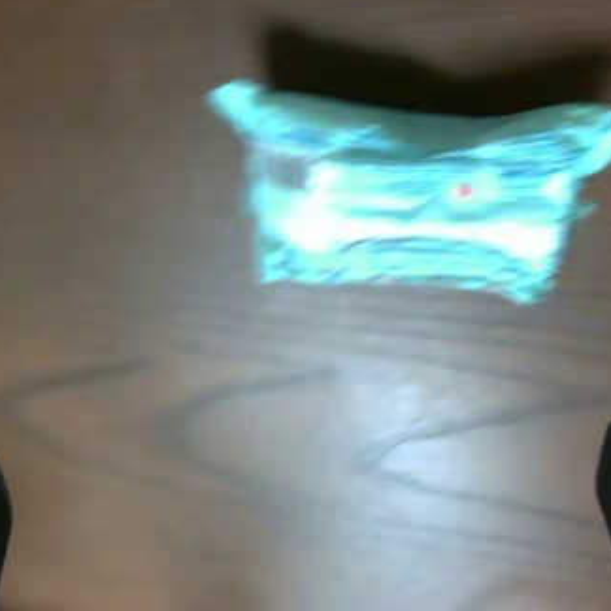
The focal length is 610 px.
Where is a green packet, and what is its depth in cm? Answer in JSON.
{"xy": [423, 198], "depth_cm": 19.3}
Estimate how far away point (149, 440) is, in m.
0.305
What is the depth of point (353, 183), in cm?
19.3
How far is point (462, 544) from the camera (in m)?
0.281
